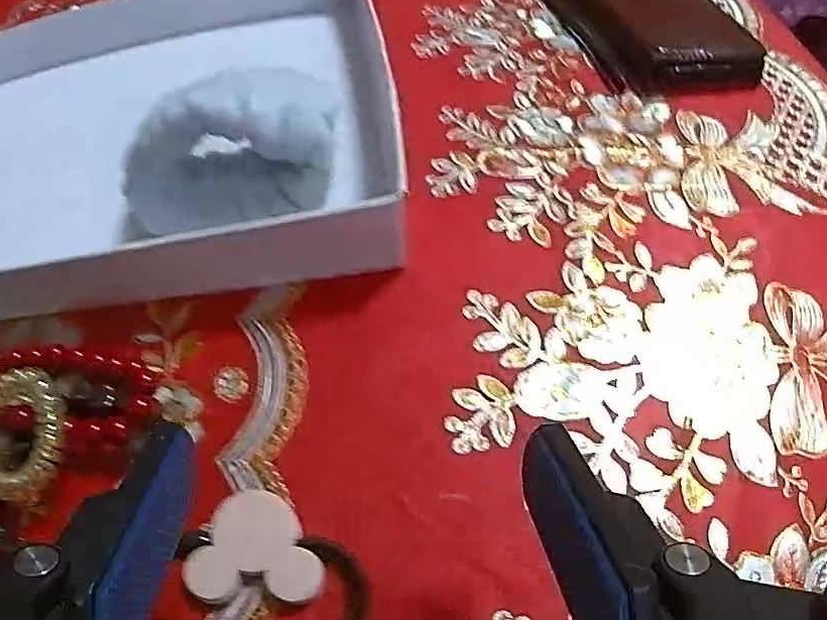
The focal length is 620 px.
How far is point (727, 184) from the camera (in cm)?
22.2
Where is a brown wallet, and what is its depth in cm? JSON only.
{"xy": [643, 18], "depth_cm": 27.5}
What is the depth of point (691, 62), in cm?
25.4
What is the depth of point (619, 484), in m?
0.157
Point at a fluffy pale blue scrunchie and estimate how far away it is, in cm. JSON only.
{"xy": [240, 146], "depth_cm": 21.2}
